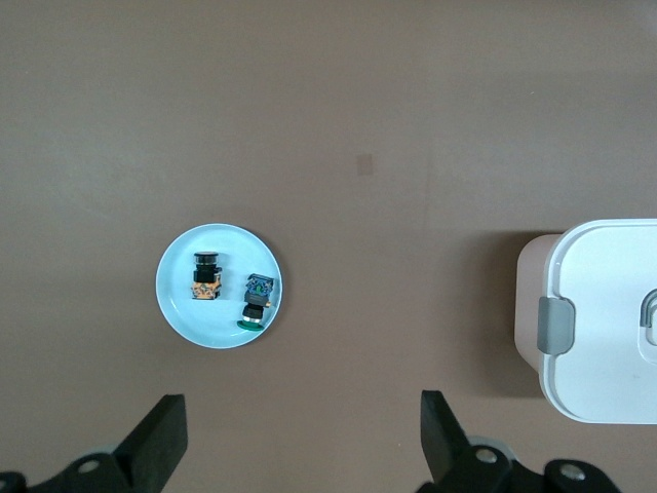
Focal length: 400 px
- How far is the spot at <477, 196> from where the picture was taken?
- 58.3cm.
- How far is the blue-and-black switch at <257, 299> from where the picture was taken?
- 56.8cm.
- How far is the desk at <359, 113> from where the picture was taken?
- 57.4cm.
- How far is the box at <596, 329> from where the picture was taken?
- 44.3cm.
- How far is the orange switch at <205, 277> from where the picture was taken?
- 56.3cm.
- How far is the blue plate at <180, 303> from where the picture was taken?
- 59.7cm.
